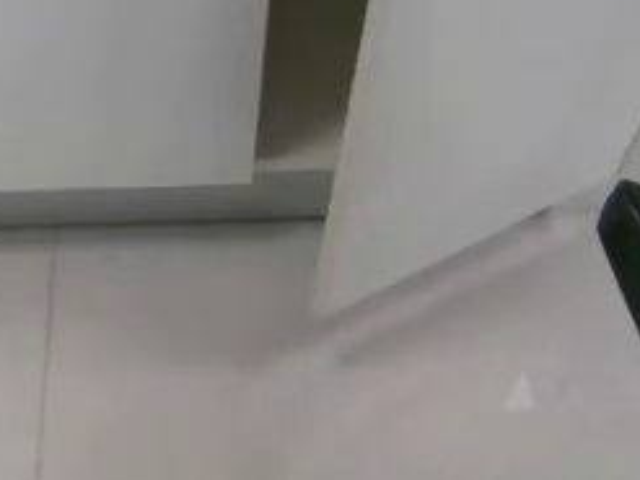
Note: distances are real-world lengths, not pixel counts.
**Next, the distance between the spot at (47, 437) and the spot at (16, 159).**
267 mm.

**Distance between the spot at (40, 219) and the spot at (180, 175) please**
191 mm.

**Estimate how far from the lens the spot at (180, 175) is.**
853 mm.

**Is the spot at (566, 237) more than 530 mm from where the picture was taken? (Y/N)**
Y.

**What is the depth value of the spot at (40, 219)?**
926 mm.

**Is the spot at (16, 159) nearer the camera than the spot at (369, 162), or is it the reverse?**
The spot at (369, 162).

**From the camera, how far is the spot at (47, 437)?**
772 mm.

